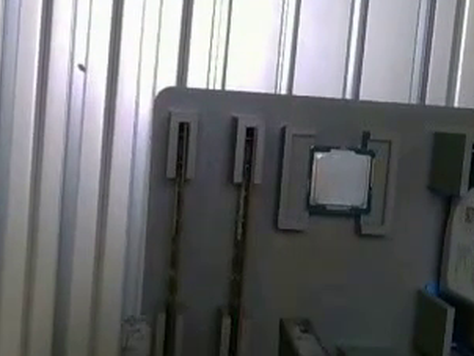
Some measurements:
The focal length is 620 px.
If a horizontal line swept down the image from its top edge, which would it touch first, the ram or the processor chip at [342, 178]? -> The processor chip
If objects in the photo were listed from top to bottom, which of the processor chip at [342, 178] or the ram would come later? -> The ram
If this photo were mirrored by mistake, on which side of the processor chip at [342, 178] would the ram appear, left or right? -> Right
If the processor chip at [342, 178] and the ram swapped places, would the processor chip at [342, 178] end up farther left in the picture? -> Yes
